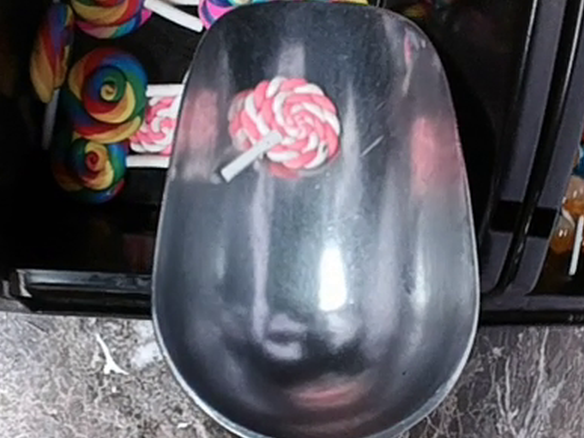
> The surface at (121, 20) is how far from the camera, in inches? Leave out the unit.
5.1
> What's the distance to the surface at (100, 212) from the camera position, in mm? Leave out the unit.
145
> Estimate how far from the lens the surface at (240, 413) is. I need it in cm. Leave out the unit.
8.1
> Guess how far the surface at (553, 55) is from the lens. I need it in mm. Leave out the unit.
92
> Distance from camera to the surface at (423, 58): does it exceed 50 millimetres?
Yes.
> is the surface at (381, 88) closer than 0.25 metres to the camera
Yes.
